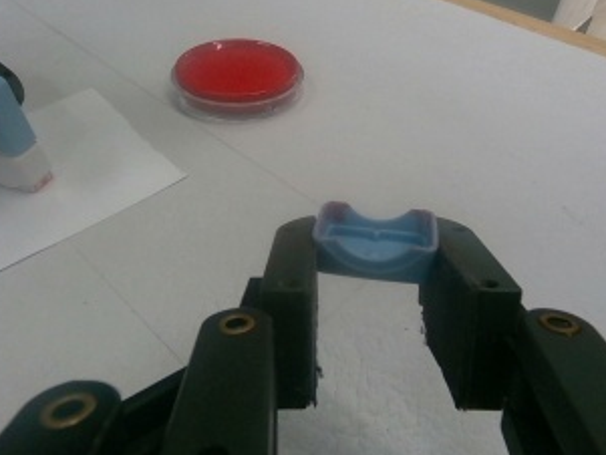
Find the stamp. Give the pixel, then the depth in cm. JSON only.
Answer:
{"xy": [1, 129], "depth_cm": 18.6}

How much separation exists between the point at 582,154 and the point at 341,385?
20.3 centimetres

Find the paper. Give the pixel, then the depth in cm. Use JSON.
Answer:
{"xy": [27, 204], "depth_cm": 20.5}

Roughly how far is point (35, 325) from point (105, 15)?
11.24 inches

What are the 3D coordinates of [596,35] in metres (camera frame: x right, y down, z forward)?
(1.280, -0.838, 1.813)

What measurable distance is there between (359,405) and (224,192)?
0.118 meters

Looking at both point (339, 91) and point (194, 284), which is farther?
point (339, 91)

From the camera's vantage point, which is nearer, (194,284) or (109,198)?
(194,284)

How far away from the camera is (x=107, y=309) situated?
6.58 inches

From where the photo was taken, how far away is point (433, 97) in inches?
11.10

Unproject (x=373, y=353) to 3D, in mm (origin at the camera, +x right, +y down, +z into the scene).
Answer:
(25, 45, 155)

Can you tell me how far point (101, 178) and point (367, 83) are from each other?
0.175 m

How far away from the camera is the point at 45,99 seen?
0.267 metres

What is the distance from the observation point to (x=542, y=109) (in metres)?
0.277

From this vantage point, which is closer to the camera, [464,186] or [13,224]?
[13,224]

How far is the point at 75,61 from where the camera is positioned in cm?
30.1

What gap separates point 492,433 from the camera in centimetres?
13.5

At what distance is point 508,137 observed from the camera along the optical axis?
9.93 inches

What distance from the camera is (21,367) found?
5.94 inches
